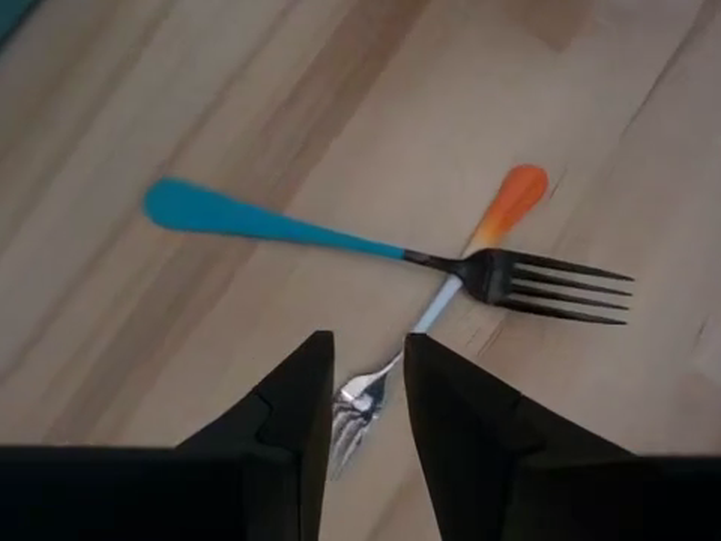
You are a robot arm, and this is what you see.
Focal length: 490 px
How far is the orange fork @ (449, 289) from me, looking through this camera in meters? 0.222 m
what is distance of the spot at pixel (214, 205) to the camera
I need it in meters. 0.203 m
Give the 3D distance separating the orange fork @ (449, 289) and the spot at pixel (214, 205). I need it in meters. 0.110 m
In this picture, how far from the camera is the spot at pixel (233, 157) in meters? 0.207 m
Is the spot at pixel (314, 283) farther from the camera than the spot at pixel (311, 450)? yep
